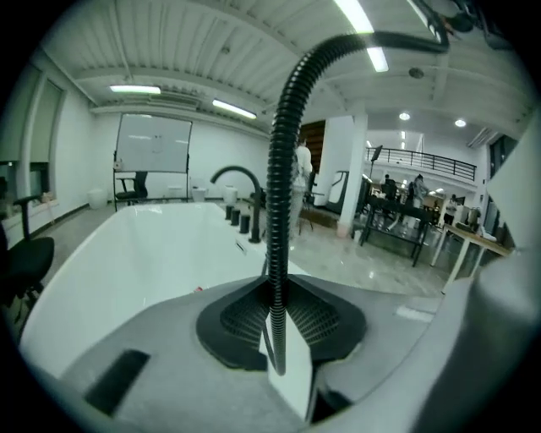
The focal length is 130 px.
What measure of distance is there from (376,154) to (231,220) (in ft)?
11.111

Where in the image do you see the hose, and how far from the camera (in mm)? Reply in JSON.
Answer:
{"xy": [283, 195], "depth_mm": 78}

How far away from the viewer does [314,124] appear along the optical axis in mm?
3384

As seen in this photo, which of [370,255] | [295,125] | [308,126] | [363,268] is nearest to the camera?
[295,125]

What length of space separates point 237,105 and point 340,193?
359.6cm

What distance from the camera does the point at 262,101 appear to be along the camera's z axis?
103.22 inches

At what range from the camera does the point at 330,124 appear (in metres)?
2.719

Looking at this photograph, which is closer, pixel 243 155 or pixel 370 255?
pixel 370 255

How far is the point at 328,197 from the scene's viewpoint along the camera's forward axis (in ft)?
10.823

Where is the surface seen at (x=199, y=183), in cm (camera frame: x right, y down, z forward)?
(-233.3, -94.2, 351.5)

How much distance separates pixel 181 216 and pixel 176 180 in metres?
3.289

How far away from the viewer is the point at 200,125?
3.094 metres

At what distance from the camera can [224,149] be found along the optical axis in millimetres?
3794

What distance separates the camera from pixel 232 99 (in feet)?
8.225

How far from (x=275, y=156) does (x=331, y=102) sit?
3.604 m

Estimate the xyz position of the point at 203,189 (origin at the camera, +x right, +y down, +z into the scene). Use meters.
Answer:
(-2.061, -0.735, 3.338)

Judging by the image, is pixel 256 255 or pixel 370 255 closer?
pixel 256 255

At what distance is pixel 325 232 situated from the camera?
2.517 metres
